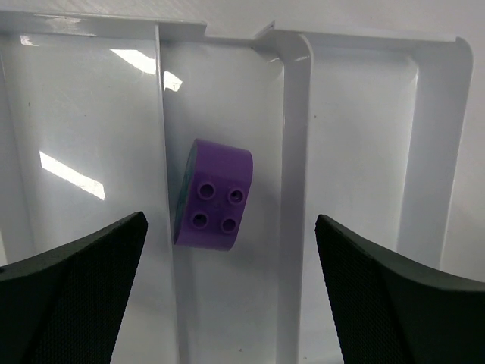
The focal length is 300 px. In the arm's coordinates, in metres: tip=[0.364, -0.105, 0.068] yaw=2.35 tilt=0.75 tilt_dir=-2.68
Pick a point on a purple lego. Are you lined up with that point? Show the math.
Purple lego: at (214, 196)
Spot straight below the gripper: (224, 213)
Error right in the image: about -0.006 m
Error up in the image: about 0.011 m
Image right, in the arm's axes = (cos(yaw), sin(yaw)) = (cos(2.35), sin(2.35)) = (-0.703, 0.711)
Image up, in the arm's axes = (-sin(yaw), cos(yaw)) = (-0.711, -0.703)
Move = error right * image right + error up * image up = -0.006 * (-0.703, 0.711) + 0.011 * (-0.711, -0.703) = (-0.004, -0.012) m
Goal = tip + move = (0.364, -0.105) + (-0.004, -0.012) = (0.360, -0.117) m
Distance to move = sqrt((-0.004)^2 + (-0.012)^2) = 0.013 m
Lined up (within 0.02 m)? 0.013 < 0.02, so yes
